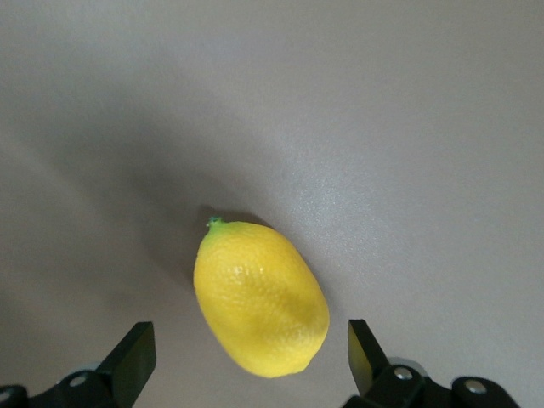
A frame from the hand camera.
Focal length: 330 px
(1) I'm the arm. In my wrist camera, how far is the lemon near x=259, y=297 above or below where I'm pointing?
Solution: up by 1.7 centimeters
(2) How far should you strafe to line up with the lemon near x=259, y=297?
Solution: right by 0.4 centimeters
